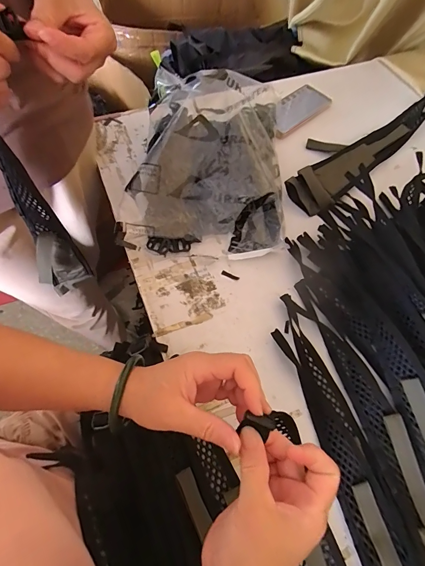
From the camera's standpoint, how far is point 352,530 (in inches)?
14.59

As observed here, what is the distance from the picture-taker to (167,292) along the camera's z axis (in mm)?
488

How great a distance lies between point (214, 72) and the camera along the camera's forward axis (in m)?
0.493

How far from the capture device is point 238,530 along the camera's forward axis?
0.743ft

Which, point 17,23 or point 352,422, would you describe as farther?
point 352,422

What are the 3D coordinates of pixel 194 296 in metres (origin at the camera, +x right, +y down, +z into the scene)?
(-0.027, 0.020, 0.488)

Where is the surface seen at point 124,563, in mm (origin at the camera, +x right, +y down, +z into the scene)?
(-90, 286, 331)

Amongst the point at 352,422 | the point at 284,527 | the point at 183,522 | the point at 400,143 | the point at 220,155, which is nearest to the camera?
the point at 284,527

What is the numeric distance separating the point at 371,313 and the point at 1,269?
0.599 m

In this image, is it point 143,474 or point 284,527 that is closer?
point 284,527

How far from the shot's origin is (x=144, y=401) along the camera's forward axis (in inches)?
10.85

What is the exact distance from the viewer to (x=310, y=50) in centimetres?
94.7

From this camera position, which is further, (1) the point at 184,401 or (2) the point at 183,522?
(2) the point at 183,522

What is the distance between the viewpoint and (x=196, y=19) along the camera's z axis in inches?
56.18

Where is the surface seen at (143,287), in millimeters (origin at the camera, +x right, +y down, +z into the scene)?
(-103, 6, 489)

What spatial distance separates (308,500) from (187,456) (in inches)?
6.80

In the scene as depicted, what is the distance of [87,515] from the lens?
1.148ft

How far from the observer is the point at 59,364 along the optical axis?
0.301 metres

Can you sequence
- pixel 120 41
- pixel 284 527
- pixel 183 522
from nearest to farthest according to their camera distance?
1. pixel 284 527
2. pixel 183 522
3. pixel 120 41

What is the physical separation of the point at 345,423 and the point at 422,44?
3.073 feet

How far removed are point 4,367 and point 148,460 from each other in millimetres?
188

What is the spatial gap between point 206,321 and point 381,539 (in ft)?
1.059

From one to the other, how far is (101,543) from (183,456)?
11.3 cm
